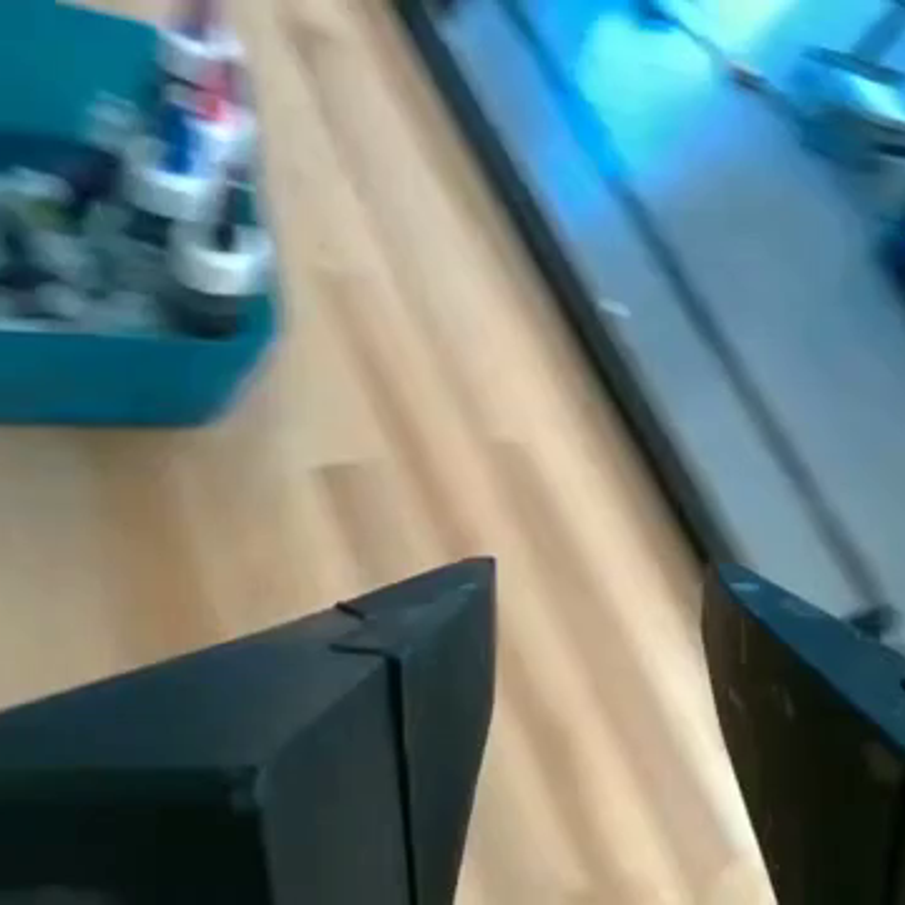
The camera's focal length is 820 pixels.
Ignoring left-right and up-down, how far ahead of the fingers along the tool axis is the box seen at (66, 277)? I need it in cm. 23.7cm.
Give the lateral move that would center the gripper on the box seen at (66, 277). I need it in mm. Left: 200mm.
